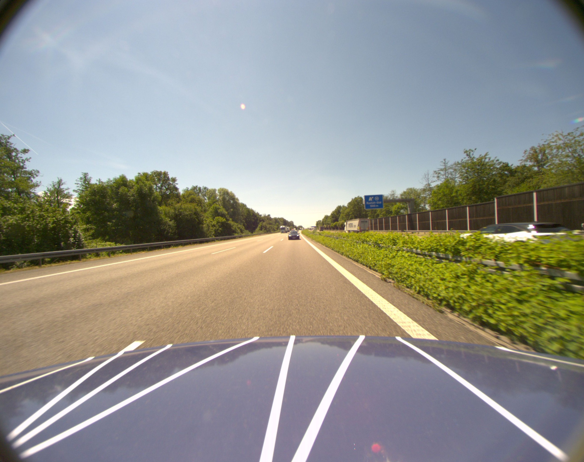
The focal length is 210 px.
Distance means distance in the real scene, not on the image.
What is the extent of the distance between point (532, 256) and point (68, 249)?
75.9 feet

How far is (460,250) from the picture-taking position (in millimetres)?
5198

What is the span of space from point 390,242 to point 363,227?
4201 cm

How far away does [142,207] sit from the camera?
22.1 meters

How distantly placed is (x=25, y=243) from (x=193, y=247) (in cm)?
1155

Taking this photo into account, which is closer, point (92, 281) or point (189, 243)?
point (92, 281)

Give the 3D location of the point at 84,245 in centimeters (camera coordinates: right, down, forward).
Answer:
(-1585, 91, 1555)

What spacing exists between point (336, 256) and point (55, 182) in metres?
64.9

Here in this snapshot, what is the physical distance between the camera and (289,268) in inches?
354

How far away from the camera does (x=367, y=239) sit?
1201cm

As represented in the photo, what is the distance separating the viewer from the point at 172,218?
28.9 metres

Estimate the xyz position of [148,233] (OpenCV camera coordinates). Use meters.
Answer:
(-16.76, -0.01, 23.82)

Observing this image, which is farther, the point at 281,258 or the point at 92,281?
the point at 281,258

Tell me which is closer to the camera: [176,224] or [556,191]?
[556,191]

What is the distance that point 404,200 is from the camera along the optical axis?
44.2 metres

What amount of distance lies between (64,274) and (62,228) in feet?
28.6

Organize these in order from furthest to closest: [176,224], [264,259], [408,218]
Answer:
1. [408,218]
2. [176,224]
3. [264,259]

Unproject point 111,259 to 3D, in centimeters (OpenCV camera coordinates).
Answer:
(-1266, 181, 1429)

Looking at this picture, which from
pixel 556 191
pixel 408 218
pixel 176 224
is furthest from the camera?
pixel 408 218

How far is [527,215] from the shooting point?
21529 millimetres

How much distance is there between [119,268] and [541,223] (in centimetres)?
3493

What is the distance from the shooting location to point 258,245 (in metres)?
23.1

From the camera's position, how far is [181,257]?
14.2 meters
